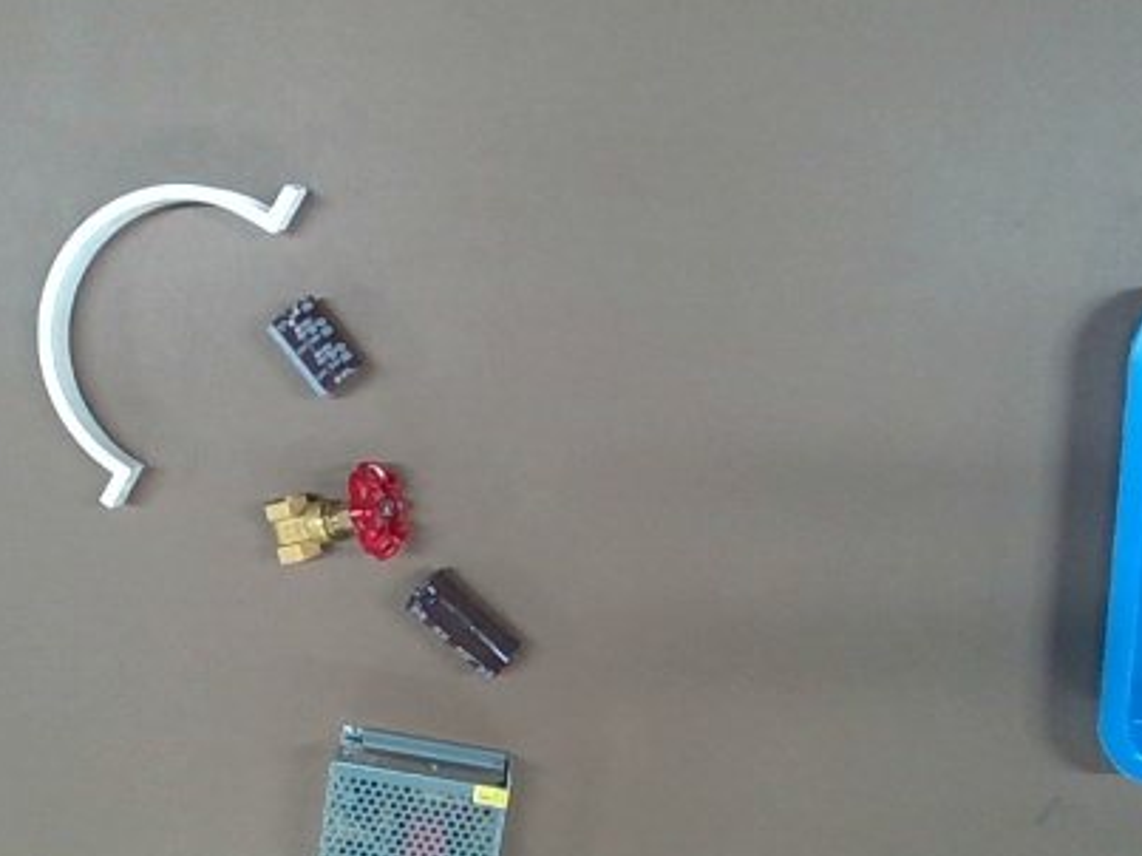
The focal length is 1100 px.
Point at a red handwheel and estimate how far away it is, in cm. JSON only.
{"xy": [375, 505], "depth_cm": 56.5}
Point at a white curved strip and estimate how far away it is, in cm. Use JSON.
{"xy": [86, 242], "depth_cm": 57.3}
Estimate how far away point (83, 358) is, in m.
0.60
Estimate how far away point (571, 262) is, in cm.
57.9
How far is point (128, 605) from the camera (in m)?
0.63
